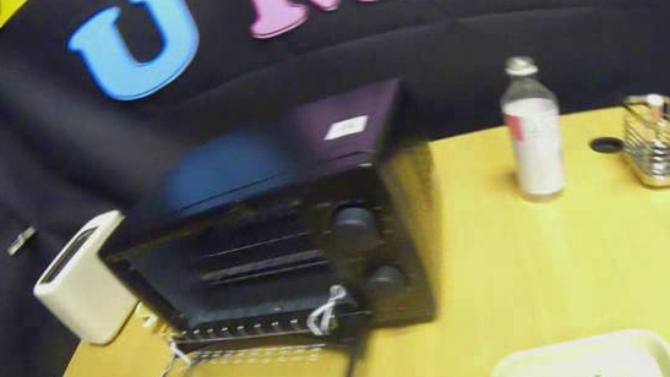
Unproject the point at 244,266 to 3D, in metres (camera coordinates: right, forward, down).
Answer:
(-0.119, 0.501, 0.108)

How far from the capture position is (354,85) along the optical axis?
793 millimetres

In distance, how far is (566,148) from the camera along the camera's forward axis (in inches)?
21.34

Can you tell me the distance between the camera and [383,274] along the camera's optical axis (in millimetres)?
321

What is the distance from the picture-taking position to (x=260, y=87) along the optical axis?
0.812m

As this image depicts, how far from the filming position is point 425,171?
0.463 metres

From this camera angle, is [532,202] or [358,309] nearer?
[358,309]

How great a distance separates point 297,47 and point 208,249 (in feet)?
1.595

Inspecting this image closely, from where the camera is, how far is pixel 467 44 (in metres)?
0.721

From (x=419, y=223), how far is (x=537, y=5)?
637 mm

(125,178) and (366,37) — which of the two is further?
(125,178)

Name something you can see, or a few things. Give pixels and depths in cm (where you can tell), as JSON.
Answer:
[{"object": "wire basket", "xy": [659, 141]}, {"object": "pale square plate", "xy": [611, 375], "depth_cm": 22.3}, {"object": "small dark disc", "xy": [606, 145], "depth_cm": 51.0}, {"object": "small bottle", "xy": [533, 131], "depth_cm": 41.5}, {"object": "white box-like appliance", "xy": [82, 280], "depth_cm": 56.6}, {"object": "black toaster oven", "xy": [281, 228]}]

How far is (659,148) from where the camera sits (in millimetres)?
375

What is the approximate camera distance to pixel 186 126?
34.14 inches

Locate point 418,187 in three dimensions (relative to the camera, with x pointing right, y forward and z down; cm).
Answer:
(8.2, 39.6, -0.2)

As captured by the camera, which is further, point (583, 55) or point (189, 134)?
point (189, 134)

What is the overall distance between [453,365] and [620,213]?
0.922ft

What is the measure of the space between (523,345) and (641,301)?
0.406 feet
